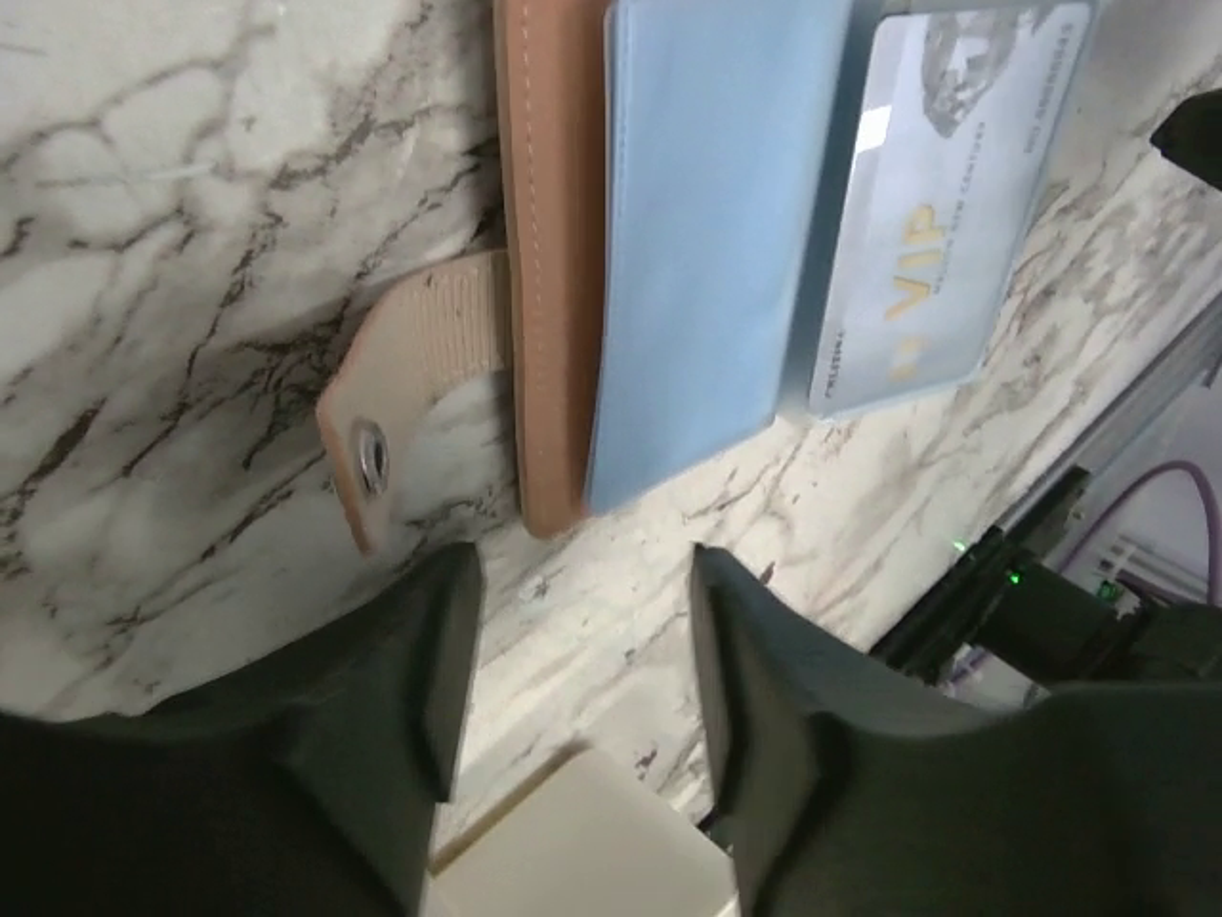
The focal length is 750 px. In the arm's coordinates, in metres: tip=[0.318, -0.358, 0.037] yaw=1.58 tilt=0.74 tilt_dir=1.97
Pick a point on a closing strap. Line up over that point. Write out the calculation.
Closing strap: pixel (411, 383)
Where the gripper would land: (554, 538)
Offset right in the image ≈ -0.024 m
Offset up in the image ≈ 0.043 m
Image right, in the arm's axes = (cos(yaw), sin(yaw)) = (cos(1.58), sin(1.58)) = (-0.009, 1.000)
Image up, in the arm's axes = (-sin(yaw), cos(yaw)) = (-1.000, -0.009)
Move = offset right × image right + offset up × image up = -0.024 × (-0.009, 1.000) + 0.043 × (-1.000, -0.009) = (-0.043, -0.024) m
Goal = tip + move = (0.318, -0.358) + (-0.043, -0.024) = (0.275, -0.382) m
Distance to move = √((-0.043)² + (-0.024)²) = 0.049 m
Lined up to begin with (within 0.02 m)? 0.049 ≥ 0.02, so no
